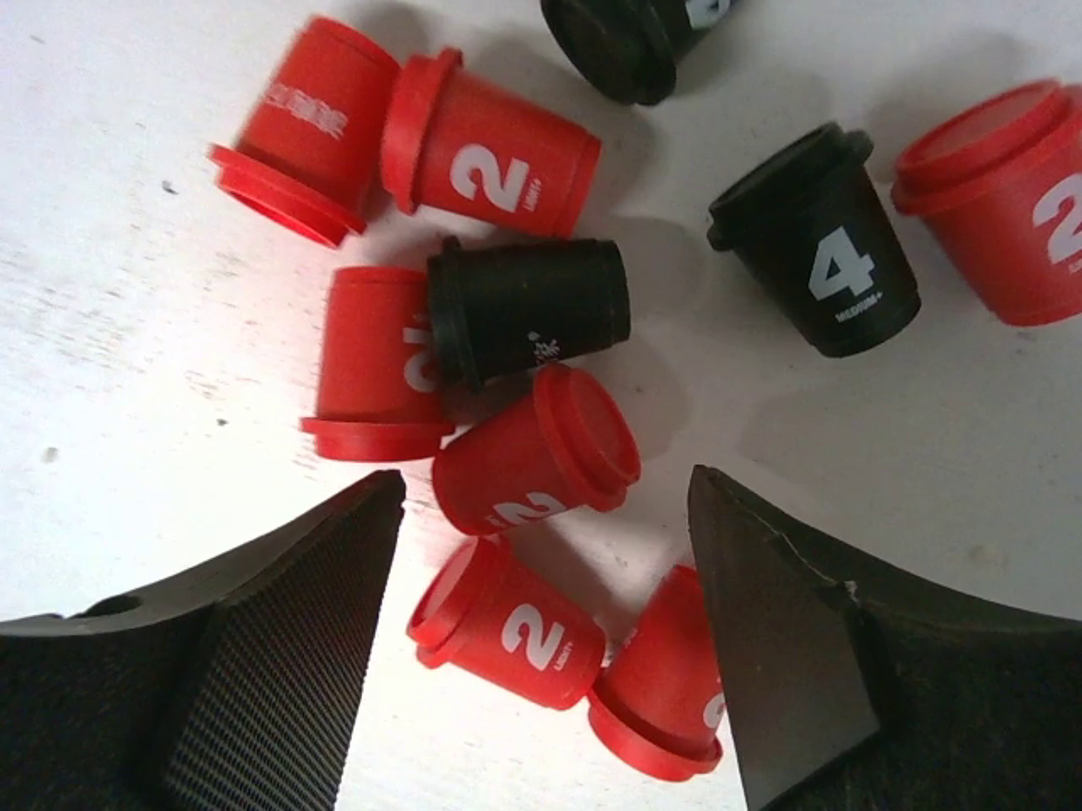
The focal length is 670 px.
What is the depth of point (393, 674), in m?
0.193
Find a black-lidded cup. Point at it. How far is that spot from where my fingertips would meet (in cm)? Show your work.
Where the fingertips would meet: at (520, 490), depth: about 14.9 cm
Black-lidded cup: at (513, 308), depth: about 13.9 cm
Forward = object depth - fingertip depth = 13.9 - 14.9 = -1.0 cm
Right of the fingertips: about -0.1 cm
Down from the fingertips: about -3.9 cm
Straight-line distance = sqrt(forward^2 + right^2 + down^2) = sqrt((-1.0)^2 + (-0.1)^2 + (-3.9)^2) = 4.0 cm
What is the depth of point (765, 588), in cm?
9.8
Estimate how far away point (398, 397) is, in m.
0.147
